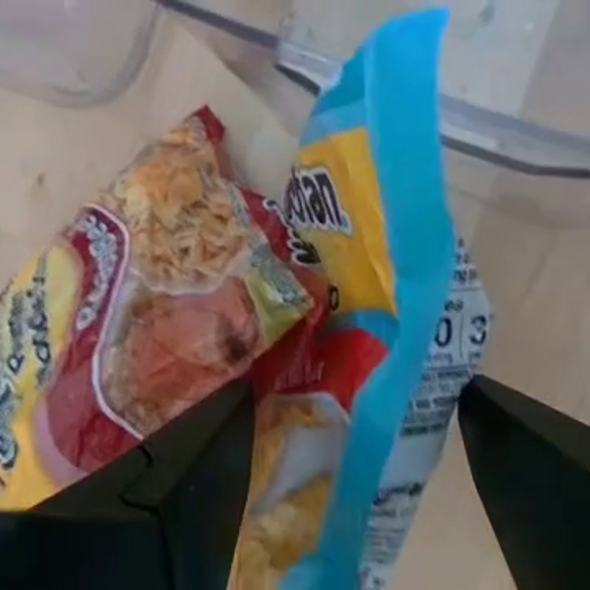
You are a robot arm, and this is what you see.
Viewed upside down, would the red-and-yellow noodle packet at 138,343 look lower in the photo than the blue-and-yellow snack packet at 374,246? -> No.
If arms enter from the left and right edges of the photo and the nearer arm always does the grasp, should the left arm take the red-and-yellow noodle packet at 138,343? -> Yes.
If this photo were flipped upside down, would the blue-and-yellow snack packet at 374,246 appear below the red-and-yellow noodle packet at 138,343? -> Yes.
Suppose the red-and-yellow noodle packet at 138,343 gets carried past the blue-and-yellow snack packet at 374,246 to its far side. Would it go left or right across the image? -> Right.
